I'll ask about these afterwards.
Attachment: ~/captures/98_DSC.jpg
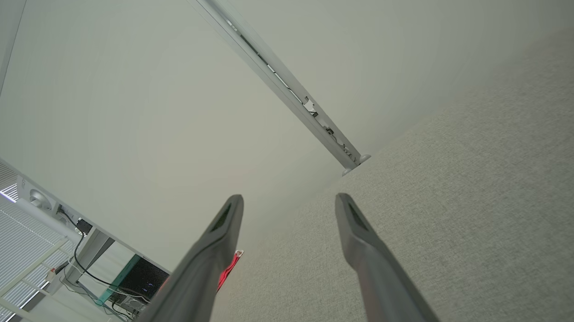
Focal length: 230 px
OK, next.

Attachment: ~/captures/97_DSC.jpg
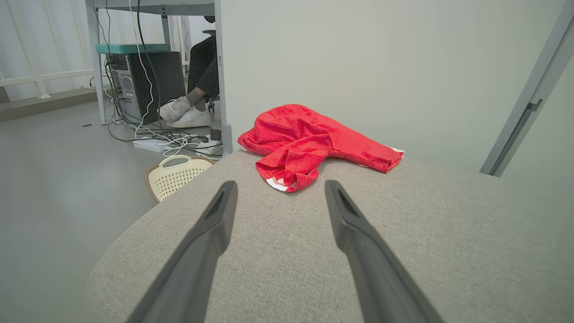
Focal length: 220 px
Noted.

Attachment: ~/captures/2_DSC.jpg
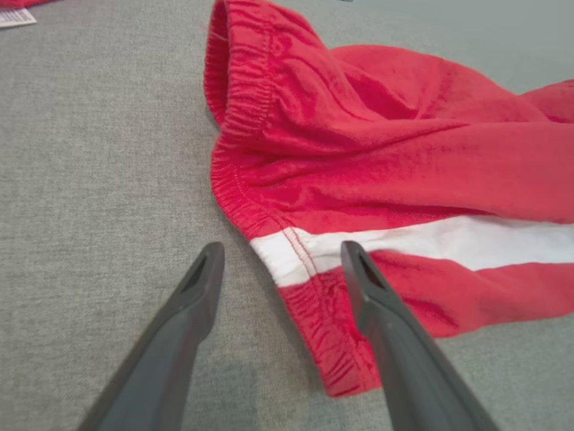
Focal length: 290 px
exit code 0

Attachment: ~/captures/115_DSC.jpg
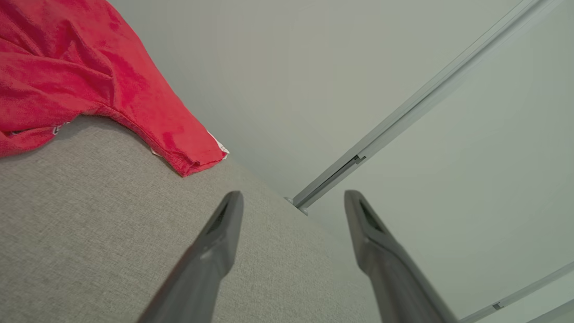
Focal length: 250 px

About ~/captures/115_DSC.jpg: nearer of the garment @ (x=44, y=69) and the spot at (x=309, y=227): The garment @ (x=44, y=69).
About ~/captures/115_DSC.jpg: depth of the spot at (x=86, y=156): 9.5 in.
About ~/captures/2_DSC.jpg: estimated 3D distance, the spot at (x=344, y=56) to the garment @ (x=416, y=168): 3.6 in.
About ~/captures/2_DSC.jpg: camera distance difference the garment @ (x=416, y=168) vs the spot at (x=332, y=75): 0.9 in.
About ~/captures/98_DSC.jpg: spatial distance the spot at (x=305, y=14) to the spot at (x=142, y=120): 23.3 in.
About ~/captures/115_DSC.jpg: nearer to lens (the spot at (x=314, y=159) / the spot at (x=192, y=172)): The spot at (x=192, y=172).
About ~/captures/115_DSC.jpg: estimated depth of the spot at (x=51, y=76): 9.2 in.
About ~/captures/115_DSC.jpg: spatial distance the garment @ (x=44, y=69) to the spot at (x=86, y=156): 3.3 in.
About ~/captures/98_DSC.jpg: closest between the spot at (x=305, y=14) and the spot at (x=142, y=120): The spot at (x=305, y=14).
